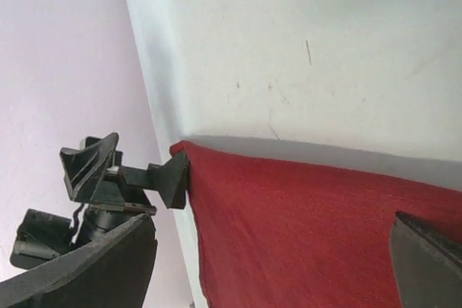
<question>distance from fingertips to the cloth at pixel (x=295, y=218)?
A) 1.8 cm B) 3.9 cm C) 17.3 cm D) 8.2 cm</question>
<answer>D</answer>
